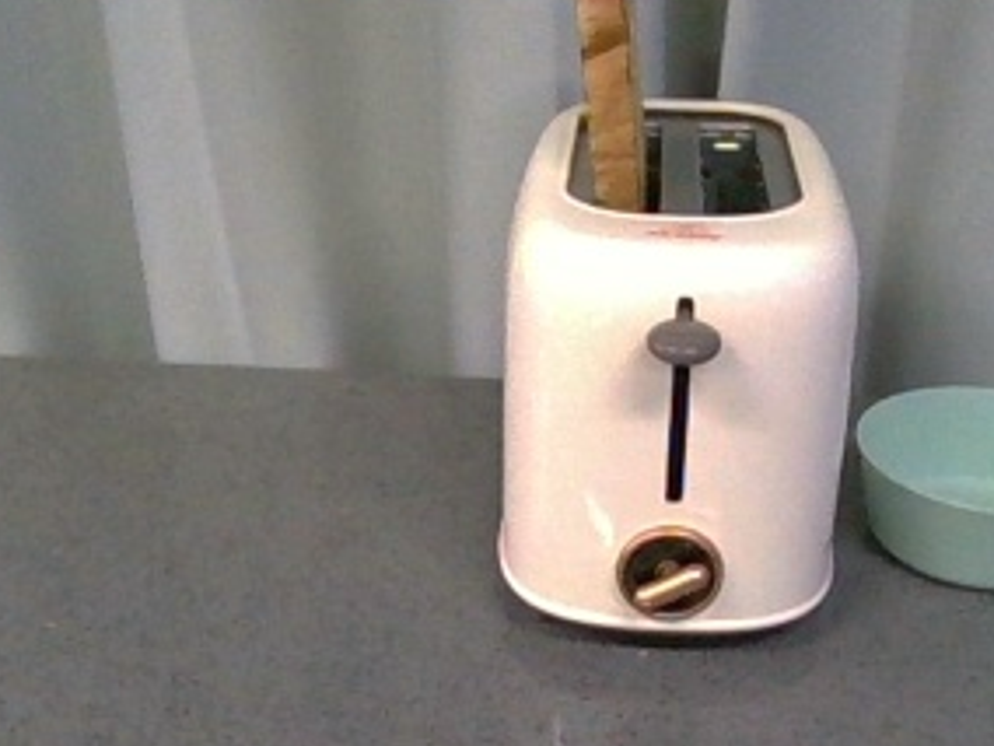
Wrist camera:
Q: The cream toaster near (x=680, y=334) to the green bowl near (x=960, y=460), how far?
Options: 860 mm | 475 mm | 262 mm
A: 262 mm
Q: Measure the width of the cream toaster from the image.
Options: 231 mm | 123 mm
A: 123 mm
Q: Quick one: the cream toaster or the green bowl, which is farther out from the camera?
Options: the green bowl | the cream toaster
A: the green bowl
